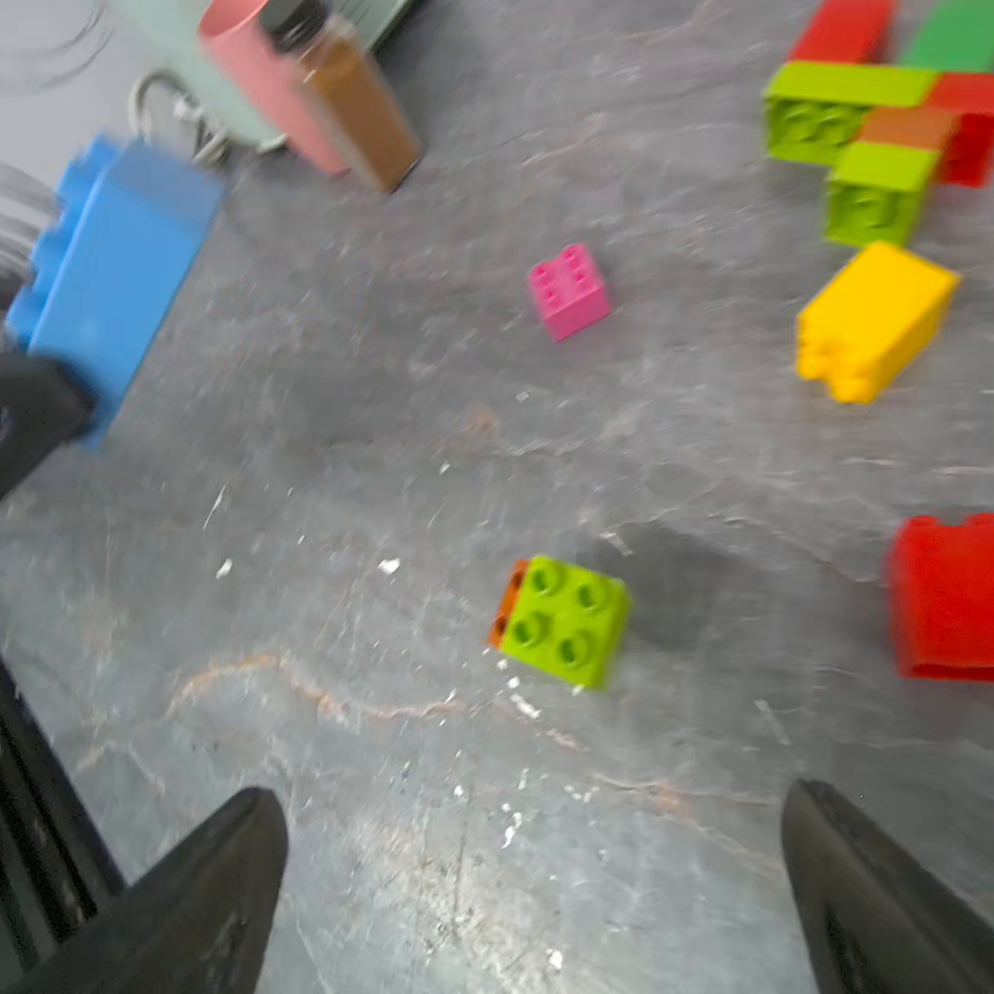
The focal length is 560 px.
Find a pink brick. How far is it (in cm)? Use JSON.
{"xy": [567, 284], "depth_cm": 27.6}
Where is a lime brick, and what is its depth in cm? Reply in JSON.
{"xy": [573, 605], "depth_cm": 17.2}
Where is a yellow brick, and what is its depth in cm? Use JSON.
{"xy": [866, 325], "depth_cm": 19.8}
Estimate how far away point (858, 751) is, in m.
0.181
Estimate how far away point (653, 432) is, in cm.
25.1
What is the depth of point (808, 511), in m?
0.214
